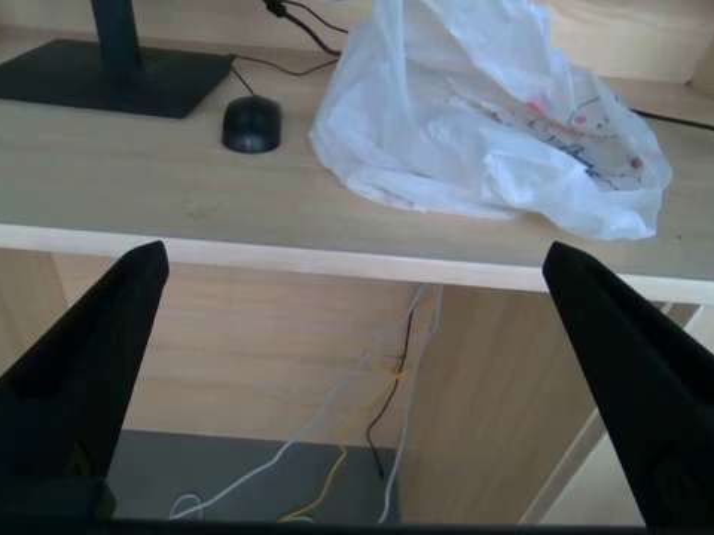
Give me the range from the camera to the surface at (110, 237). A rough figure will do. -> Roughly 11 inches.
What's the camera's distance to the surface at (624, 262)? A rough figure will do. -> Roughly 13 inches.
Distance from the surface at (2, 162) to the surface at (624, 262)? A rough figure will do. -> Roughly 18 inches.
